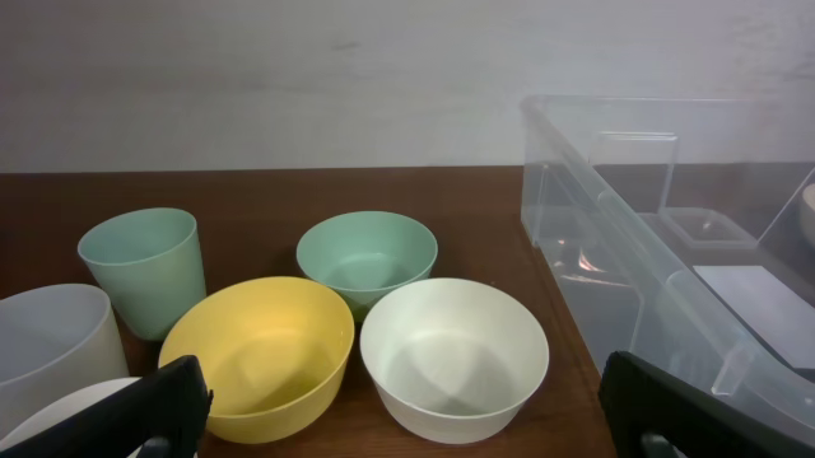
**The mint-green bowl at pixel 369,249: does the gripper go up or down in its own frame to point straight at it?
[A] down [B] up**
[A]

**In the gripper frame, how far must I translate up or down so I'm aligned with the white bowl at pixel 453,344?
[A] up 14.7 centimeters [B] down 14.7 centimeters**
[B]

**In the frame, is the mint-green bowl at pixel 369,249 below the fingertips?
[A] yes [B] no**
[B]

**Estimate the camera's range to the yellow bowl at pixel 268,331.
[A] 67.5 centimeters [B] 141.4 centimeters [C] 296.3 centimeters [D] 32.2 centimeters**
[D]

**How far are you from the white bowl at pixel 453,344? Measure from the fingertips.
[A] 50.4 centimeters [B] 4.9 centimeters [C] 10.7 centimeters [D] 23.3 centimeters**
[D]

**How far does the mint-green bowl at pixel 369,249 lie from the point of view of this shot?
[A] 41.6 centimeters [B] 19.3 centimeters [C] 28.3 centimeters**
[A]

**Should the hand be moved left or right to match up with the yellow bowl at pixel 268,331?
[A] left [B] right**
[A]

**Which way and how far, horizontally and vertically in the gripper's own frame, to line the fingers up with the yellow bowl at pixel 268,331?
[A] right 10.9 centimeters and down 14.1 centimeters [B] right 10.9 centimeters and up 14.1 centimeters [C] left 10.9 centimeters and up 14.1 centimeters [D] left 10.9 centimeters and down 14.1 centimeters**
[D]

